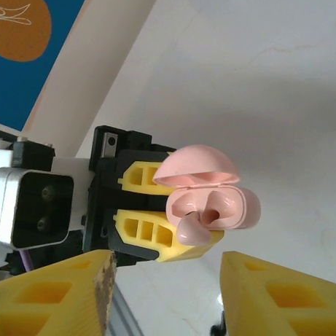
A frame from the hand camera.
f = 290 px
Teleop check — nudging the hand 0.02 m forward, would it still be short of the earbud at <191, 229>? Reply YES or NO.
YES
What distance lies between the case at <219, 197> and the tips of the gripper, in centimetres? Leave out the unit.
5.8
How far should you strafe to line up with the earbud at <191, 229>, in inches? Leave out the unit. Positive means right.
0.5
